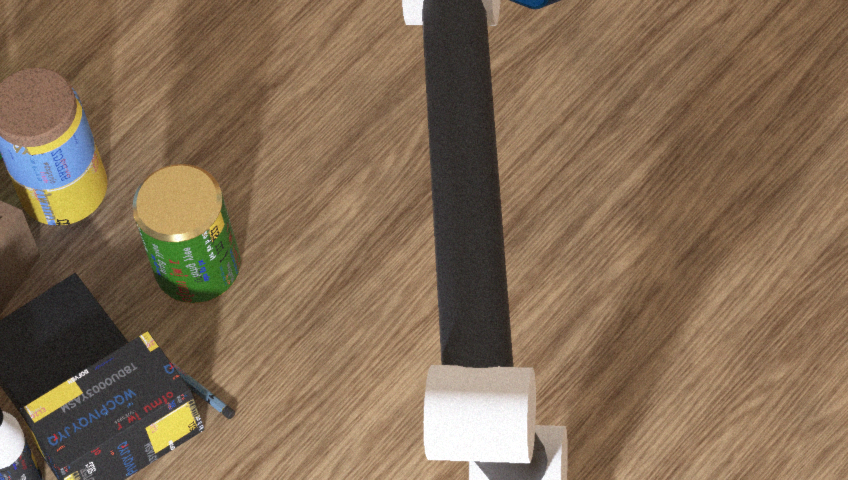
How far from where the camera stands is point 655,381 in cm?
253.3

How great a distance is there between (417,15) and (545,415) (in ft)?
1.26

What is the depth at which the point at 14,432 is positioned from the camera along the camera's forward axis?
2448 mm

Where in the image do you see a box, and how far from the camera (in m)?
[114, 415], 2.484 m

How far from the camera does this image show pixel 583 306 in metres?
2.58

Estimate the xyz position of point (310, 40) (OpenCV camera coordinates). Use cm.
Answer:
(-10.0, -17.5, 273.8)

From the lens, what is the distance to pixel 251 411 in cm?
255.5

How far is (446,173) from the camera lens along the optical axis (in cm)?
217.5

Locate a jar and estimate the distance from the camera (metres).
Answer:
(49, 147), 2.561 metres

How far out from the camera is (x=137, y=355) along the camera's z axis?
2510 millimetres

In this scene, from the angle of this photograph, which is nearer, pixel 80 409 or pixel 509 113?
pixel 80 409

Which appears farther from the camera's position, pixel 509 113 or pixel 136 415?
pixel 509 113

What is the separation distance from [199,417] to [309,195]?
0.778 feet

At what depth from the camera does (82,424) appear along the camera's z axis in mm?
2483

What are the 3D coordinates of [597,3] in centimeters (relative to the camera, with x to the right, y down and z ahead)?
(15.2, -20.7, 272.8)

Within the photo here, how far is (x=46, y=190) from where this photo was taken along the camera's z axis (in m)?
2.61

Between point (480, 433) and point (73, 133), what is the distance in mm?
670

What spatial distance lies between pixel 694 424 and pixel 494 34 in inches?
16.57
